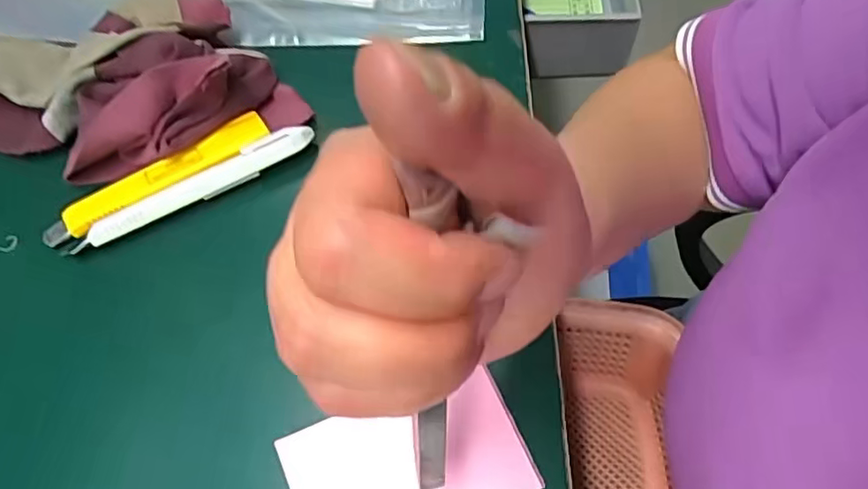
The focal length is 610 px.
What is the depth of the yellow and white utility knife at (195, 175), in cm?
32.8
